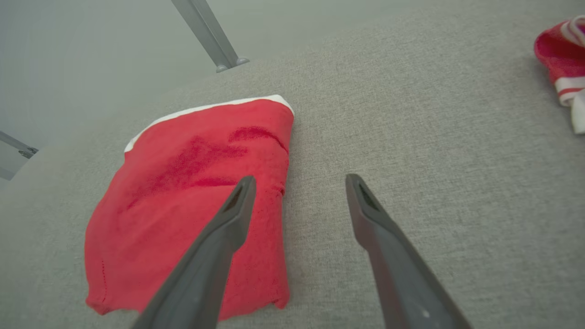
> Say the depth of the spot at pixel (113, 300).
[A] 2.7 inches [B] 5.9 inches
B
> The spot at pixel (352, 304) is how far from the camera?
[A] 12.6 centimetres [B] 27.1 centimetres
A
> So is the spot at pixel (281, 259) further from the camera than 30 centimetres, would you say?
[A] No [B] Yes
A
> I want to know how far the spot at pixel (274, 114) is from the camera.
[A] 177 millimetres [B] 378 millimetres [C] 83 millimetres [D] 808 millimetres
A
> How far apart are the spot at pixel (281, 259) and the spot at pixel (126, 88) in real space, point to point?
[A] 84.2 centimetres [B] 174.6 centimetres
A
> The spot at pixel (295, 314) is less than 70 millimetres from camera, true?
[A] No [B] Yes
A
